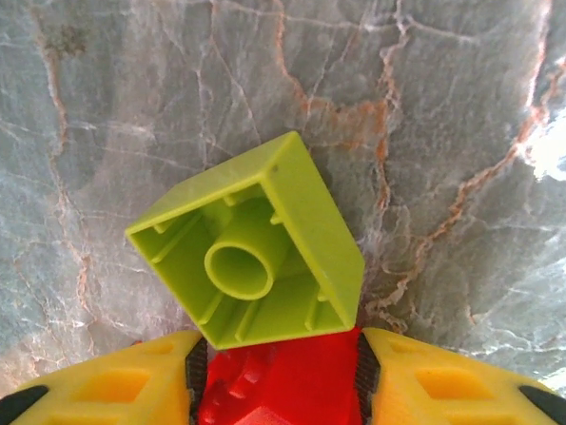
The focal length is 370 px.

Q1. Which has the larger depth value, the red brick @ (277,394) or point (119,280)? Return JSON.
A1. {"answer": "point (119,280)"}

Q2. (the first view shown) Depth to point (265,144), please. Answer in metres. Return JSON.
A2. {"answer_m": 0.072}

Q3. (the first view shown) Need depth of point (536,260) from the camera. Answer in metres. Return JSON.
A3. {"answer_m": 0.071}

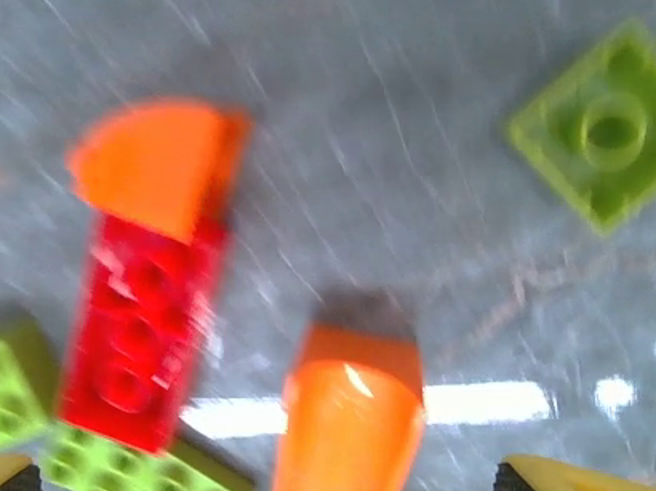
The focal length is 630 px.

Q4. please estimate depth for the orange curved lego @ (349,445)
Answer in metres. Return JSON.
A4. {"answer_m": 0.158}

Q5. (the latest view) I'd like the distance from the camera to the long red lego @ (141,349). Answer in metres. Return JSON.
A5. {"answer_m": 0.164}

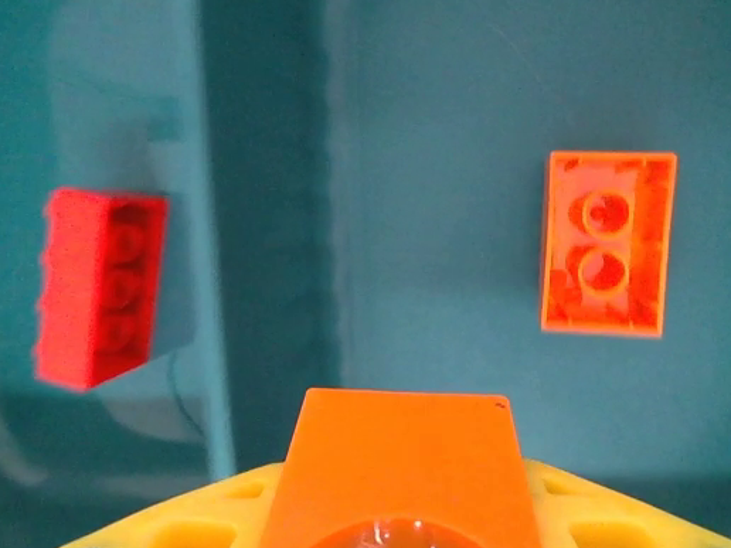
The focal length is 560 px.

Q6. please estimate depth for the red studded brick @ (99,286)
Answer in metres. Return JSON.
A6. {"answer_m": 0.184}

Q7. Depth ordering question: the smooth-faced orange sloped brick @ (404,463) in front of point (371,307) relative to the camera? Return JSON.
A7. {"answer": true}

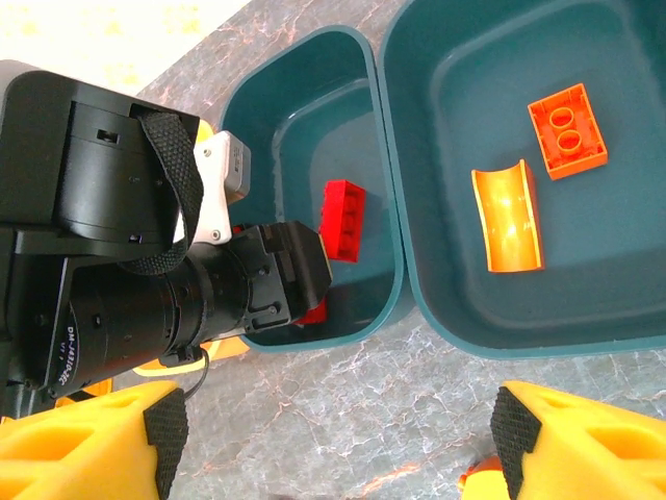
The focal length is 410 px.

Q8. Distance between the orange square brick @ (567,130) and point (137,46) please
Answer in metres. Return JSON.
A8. {"answer_m": 0.530}

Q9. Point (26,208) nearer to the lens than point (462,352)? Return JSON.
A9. {"answer": true}

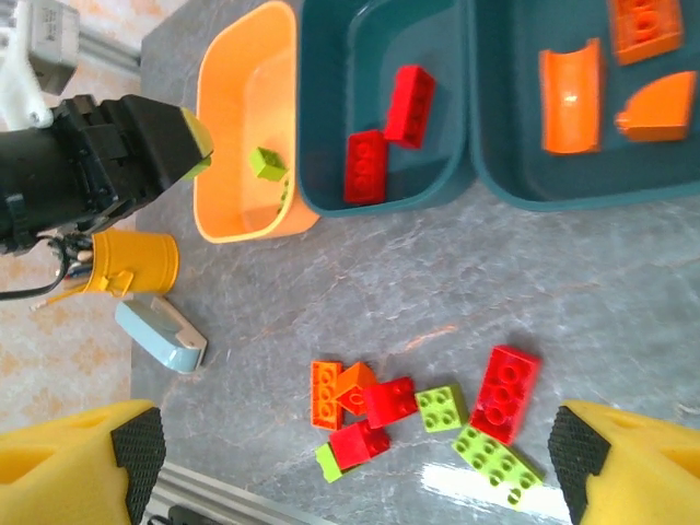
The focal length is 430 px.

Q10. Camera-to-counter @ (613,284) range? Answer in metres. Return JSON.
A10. {"answer_m": 0.288}

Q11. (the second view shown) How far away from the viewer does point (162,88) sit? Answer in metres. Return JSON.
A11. {"answer_m": 0.170}

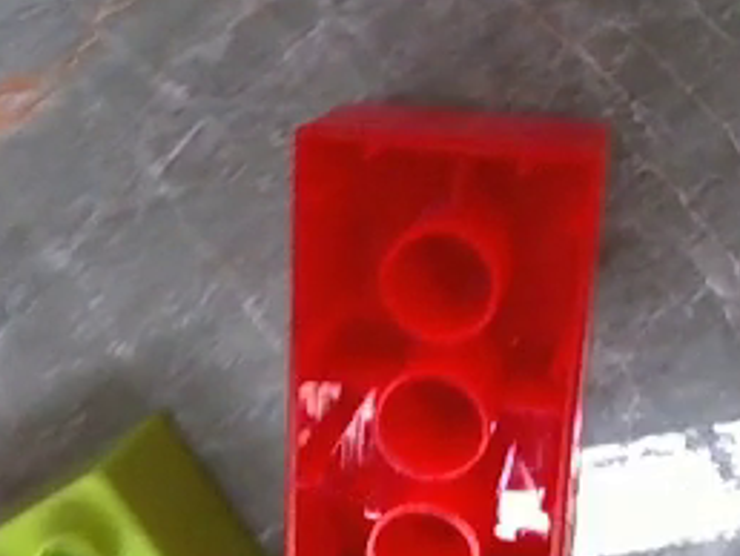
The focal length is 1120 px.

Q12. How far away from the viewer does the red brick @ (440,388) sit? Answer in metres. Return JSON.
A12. {"answer_m": 0.123}

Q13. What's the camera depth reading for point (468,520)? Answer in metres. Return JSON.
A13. {"answer_m": 0.125}

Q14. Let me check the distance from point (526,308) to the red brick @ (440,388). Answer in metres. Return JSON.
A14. {"answer_m": 0.014}

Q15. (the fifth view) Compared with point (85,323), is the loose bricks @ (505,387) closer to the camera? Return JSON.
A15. {"answer": true}

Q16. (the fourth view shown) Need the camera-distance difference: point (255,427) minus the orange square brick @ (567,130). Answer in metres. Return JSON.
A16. {"answer_m": 0.142}

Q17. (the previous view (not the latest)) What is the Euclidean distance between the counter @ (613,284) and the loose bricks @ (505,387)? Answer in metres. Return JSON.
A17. {"answer_m": 0.102}

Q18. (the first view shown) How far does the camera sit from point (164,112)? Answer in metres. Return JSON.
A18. {"answer_m": 0.079}

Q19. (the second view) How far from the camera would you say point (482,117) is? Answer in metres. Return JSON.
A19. {"answer_m": 0.164}

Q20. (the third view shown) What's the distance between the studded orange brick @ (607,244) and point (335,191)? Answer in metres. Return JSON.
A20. {"answer_m": 0.086}

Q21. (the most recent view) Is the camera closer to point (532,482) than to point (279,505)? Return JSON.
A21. {"answer": true}

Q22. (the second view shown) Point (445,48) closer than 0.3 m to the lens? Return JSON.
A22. {"answer": true}

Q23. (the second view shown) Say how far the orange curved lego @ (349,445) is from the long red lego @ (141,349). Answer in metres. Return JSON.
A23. {"answer_m": 0.060}

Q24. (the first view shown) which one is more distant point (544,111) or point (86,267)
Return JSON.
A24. {"answer": "point (86,267)"}

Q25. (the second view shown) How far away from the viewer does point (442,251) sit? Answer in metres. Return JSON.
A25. {"answer_m": 0.172}

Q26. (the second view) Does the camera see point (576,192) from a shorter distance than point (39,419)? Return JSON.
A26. {"answer": true}

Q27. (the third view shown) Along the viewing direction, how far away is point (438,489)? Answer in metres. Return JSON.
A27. {"answer_m": 0.065}

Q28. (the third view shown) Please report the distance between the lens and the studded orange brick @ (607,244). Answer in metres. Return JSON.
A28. {"answer_m": 0.146}

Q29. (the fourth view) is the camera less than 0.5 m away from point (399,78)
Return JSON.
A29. {"answer": true}

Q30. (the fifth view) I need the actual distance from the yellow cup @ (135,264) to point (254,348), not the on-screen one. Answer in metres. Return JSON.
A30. {"answer_m": 0.213}

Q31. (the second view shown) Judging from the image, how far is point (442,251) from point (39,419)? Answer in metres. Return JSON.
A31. {"answer_m": 0.125}

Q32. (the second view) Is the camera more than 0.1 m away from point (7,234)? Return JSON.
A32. {"answer": true}

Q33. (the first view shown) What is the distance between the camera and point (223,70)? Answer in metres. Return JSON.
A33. {"answer_m": 0.070}

